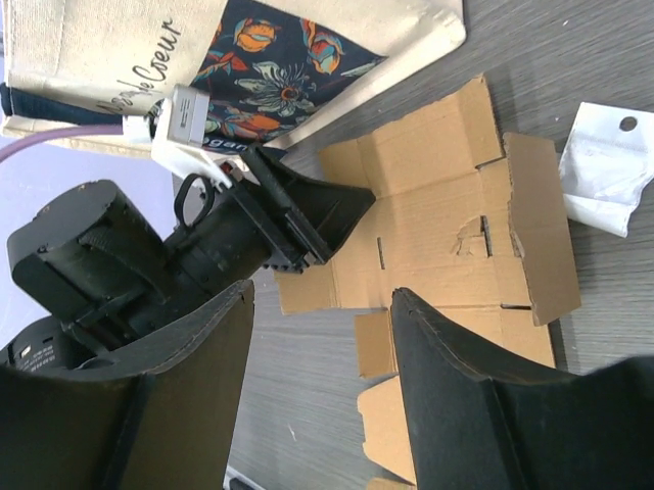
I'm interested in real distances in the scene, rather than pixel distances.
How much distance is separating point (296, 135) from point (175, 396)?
0.394 m

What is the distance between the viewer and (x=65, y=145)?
1.317 feet

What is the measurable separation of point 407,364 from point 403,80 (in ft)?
0.928

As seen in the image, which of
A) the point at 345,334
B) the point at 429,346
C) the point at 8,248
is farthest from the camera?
the point at 345,334

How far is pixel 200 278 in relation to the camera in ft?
0.869

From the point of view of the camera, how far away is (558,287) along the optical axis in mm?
212

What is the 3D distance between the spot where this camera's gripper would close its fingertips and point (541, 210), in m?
0.134

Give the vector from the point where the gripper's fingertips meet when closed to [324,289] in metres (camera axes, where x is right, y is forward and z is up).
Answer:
(-0.002, 0.270, -0.029)

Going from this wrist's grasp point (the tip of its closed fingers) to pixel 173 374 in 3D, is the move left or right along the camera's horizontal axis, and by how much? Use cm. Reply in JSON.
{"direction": "left", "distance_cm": 2.6}

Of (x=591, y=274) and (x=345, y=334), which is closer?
(x=591, y=274)

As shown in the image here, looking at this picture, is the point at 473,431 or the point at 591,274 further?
the point at 591,274

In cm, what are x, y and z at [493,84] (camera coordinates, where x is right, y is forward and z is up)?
(11.6, 28.0, 11.3)

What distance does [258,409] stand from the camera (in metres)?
0.556

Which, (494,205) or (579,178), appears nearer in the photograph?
(579,178)

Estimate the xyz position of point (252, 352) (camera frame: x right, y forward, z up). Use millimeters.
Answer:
(-105, 554, -150)

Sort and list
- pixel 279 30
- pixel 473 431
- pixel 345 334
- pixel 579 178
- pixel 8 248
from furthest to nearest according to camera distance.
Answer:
pixel 345 334 > pixel 279 30 > pixel 579 178 > pixel 8 248 > pixel 473 431

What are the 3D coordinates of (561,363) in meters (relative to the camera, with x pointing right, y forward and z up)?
(0.151, 0.257, -0.077)

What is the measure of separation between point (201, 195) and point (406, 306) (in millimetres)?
219

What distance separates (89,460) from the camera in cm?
5.4

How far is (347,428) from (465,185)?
0.906 feet

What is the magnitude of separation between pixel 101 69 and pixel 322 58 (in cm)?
15.3

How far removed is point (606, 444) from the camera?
0.133 feet

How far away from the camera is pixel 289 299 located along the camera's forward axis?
40.3 cm

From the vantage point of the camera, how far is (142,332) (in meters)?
0.247

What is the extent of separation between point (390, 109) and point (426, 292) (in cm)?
16.2

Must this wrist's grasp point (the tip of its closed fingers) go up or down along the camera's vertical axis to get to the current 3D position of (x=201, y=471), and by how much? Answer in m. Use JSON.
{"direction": "down", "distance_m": 0.034}

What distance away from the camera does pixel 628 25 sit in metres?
0.221
